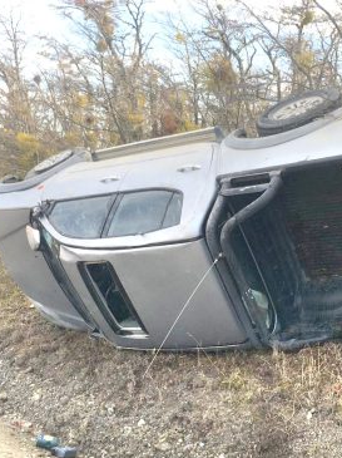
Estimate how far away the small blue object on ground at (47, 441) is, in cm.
469.9
